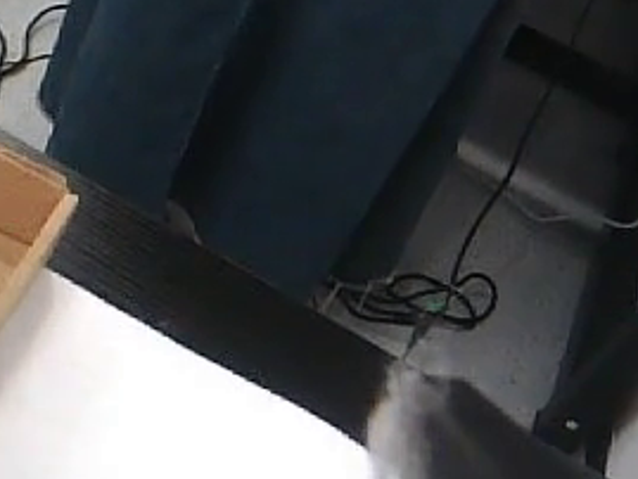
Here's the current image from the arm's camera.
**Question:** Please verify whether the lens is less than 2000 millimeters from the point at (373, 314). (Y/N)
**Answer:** Y

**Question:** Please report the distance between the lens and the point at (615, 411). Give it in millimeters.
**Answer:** Approx. 1540 millimeters

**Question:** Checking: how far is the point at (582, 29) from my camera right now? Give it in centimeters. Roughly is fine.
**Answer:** Approx. 214 centimeters

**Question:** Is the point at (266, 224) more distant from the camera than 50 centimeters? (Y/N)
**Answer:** Y

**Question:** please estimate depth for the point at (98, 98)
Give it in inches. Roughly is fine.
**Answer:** Approx. 46 inches

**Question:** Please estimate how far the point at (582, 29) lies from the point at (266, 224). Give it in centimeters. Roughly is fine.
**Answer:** Approx. 111 centimeters

